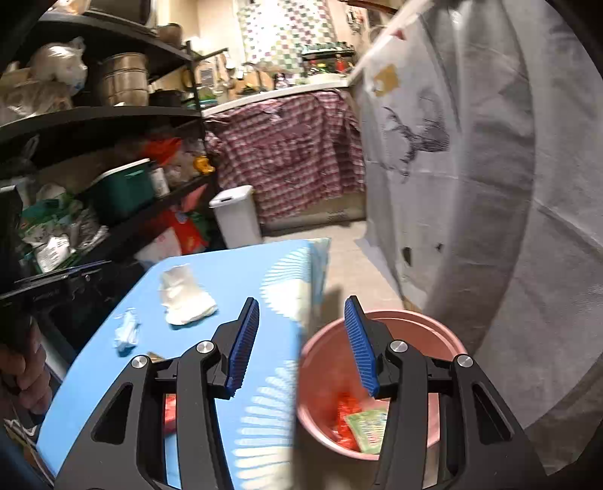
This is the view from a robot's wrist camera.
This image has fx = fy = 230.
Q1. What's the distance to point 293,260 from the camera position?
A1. 0.505 m

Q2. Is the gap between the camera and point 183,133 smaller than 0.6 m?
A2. Nope

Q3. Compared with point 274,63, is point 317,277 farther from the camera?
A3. Nope

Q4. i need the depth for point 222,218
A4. 1.103 m

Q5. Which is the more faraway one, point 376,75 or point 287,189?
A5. Point 287,189

